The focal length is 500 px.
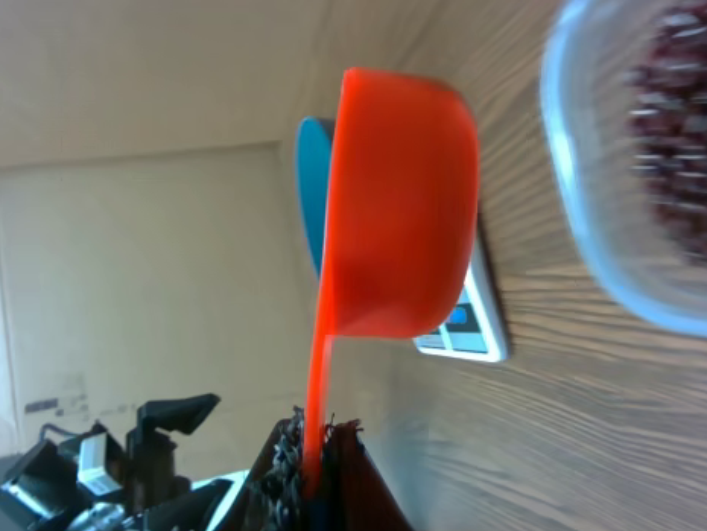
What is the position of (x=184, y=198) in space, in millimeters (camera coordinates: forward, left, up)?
(1117, 390, 154)

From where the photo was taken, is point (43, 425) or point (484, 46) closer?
point (484, 46)

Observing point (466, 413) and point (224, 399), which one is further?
point (224, 399)

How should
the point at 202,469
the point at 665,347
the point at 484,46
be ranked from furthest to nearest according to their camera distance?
the point at 202,469
the point at 484,46
the point at 665,347

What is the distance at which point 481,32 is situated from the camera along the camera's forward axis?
33.8 cm

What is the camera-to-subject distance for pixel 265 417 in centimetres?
115.4

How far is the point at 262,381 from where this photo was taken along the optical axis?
3.806 feet

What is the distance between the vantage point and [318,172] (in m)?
0.481

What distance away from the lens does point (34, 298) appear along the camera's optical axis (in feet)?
3.248

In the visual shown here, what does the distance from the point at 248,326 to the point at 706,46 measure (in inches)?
42.80

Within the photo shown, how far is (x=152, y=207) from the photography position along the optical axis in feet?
3.578

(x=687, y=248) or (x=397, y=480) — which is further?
(x=397, y=480)

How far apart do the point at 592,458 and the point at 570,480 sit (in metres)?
0.033

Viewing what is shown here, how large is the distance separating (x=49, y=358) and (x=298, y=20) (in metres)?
0.836

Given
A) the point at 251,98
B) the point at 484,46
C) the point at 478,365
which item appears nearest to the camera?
the point at 484,46

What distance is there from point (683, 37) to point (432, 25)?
0.900 ft

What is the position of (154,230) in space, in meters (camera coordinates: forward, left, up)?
(1.089, 0.450, 0.079)

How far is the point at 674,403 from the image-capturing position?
0.795ft

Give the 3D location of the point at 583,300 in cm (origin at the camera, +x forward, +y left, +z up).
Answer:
(29.0, -13.1, -2.0)

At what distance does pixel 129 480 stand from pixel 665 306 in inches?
19.35

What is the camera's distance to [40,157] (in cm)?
98.1

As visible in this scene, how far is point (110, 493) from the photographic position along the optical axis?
0.457 metres

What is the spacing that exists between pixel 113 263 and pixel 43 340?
0.209 m
